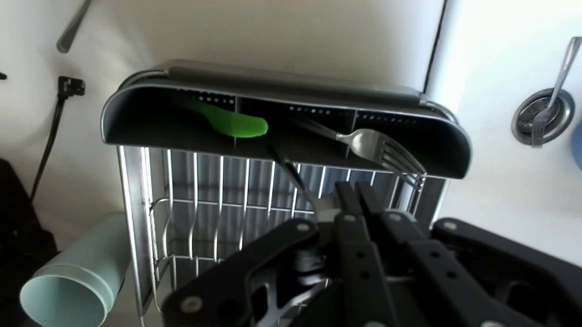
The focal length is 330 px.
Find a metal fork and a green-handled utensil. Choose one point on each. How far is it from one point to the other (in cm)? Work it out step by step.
Metal fork: at (373, 146), depth ~ 27.5 cm
Green-handled utensil: at (233, 124), depth ~ 26.8 cm
Difference across the image ~ 11.5 cm
Depth difference = 27.5 - 26.8 = 0.7 cm
Straight-line distance = sqrt(difference across the image**2 + depth difference**2) = sqrt(11.5**2 + 0.7**2) = 11.5 cm
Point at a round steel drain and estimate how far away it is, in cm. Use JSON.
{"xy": [534, 103], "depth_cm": 61.7}
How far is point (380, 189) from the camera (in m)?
0.418
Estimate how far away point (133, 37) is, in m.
0.376
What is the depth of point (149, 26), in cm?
37.2
